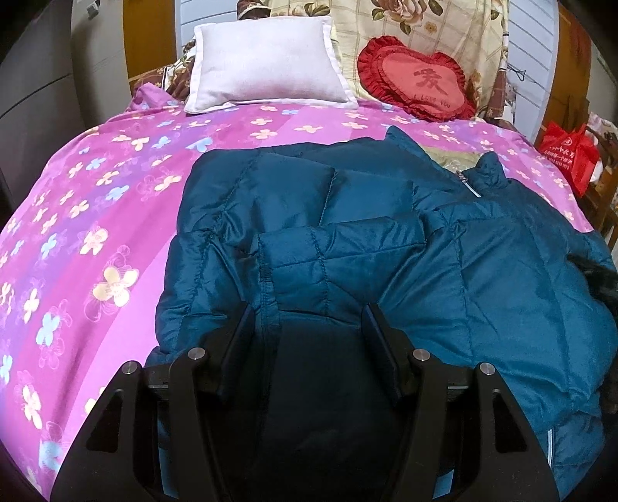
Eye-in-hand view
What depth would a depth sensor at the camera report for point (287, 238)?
About 11.8 centimetres.
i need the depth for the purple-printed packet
Not in view.
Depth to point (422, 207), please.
About 14.7 centimetres.
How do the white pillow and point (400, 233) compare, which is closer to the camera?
Point (400, 233).
